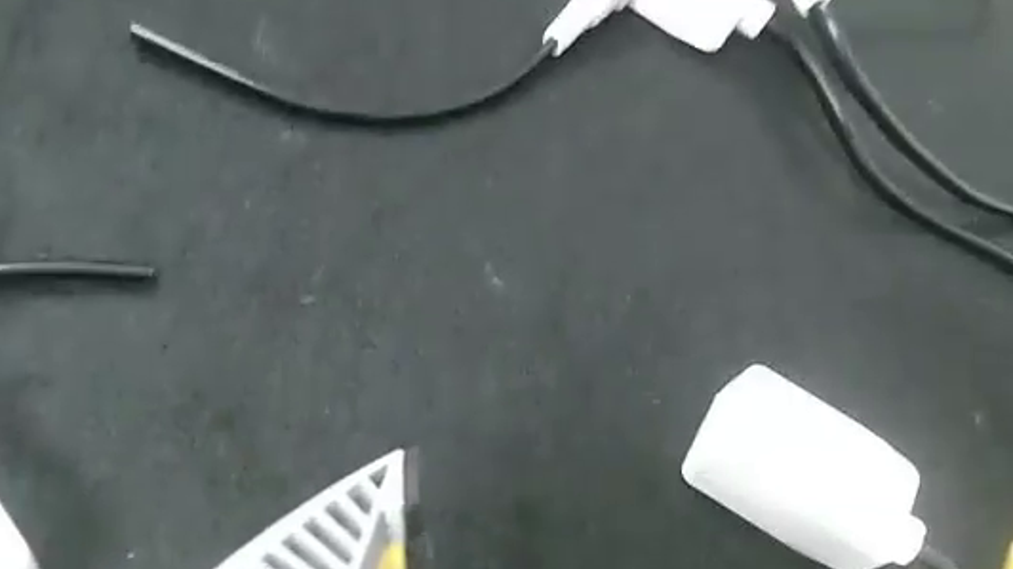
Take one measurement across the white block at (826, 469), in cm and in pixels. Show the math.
Actual size ≈ 3.4 cm
Edge pixels: (782, 541), (856, 421)
Apparent size = sqrt((856 - 782)^2 + (541 - 421)^2) = 141 px
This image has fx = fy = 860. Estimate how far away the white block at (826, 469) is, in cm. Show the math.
Distance = focal length * actual size / apparent size = 860 * 3.4 / 141 = 20.7 cm
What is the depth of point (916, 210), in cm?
27.4
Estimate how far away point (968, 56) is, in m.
0.318
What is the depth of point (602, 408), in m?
0.216
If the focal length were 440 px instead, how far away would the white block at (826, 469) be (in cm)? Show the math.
Distance = focal length * actual size / apparent size = 440 * 3.4 / 141 = 10.6 cm
